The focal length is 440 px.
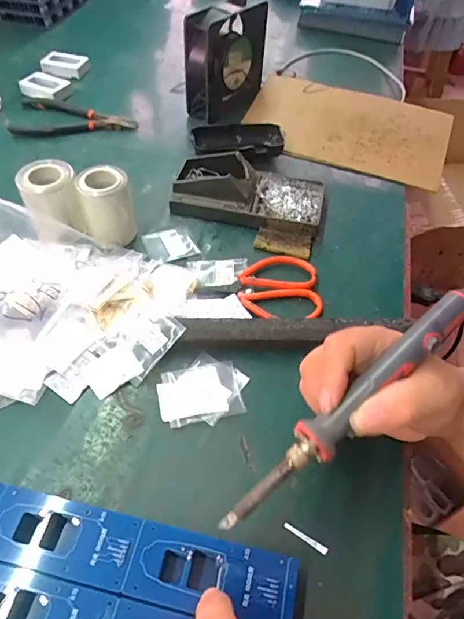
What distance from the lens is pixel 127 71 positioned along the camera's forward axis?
679mm

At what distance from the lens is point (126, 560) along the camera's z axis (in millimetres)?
258

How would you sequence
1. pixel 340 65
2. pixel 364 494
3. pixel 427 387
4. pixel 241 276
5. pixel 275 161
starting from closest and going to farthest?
pixel 427 387 → pixel 364 494 → pixel 241 276 → pixel 275 161 → pixel 340 65

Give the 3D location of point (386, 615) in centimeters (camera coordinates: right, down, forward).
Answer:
(9.3, 18.4, 26.4)

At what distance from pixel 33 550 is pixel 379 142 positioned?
0.554 m

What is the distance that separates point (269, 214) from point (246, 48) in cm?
25.9

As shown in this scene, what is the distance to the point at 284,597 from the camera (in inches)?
9.91

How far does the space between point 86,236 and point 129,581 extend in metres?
0.299

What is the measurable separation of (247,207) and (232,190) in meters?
0.023

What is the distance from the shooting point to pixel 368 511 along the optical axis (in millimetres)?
297

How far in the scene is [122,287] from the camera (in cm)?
39.1

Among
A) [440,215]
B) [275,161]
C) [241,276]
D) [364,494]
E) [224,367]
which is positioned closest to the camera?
[364,494]

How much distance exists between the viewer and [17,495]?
0.275 meters

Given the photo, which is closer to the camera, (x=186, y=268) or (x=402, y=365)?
(x=402, y=365)

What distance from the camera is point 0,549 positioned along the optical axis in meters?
0.257

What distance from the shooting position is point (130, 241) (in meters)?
0.444

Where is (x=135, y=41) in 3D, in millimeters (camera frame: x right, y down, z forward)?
(-164, -456, 748)

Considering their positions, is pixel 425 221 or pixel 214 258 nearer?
pixel 214 258

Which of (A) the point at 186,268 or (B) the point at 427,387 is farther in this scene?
(A) the point at 186,268

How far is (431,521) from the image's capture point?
978mm

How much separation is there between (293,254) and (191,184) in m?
0.130

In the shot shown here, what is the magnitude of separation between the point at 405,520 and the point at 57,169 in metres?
0.408

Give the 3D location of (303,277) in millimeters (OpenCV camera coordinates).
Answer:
(70, -31, 427)
